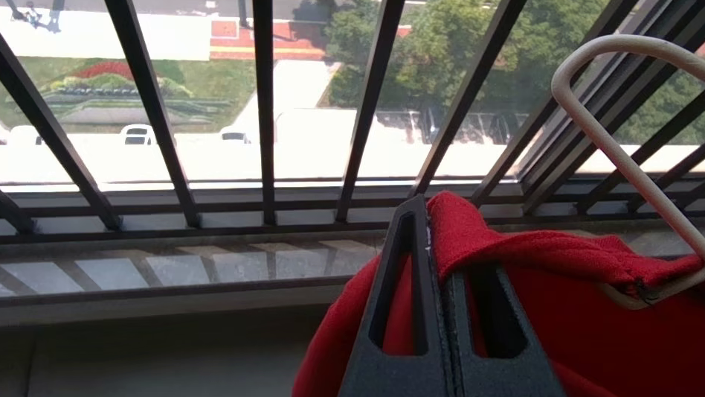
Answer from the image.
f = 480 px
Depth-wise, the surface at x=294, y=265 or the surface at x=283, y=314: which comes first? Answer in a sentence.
Of the surface at x=283, y=314 and the surface at x=294, y=265, the one nearer the lens is the surface at x=294, y=265.

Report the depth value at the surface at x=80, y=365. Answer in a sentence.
Measured from the camera, the surface at x=80, y=365 is 1084 mm away.

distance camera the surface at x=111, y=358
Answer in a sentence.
The estimated depth of the surface at x=111, y=358 from the camera is 1097 mm.

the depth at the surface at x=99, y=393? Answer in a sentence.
From the look of it, the surface at x=99, y=393 is 1060 mm from the camera.

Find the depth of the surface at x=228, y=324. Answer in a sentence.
Measured from the camera, the surface at x=228, y=324 is 1151 mm away.

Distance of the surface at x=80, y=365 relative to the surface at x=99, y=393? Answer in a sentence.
Measured point to point, the surface at x=99, y=393 and the surface at x=80, y=365 are 78 mm apart.

